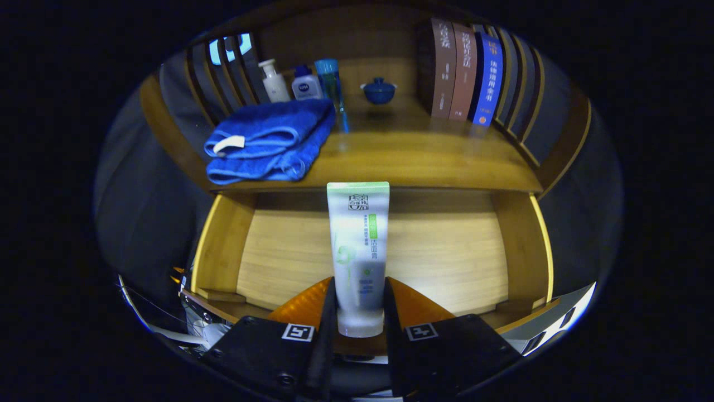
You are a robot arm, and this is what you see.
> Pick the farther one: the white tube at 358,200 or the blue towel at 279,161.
Between the white tube at 358,200 and the blue towel at 279,161, the more distant from the lens is the blue towel.
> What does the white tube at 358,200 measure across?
The white tube at 358,200 is roughly 3.6 cm across.
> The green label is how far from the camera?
The distance from the camera to the green label is 11.8 cm.
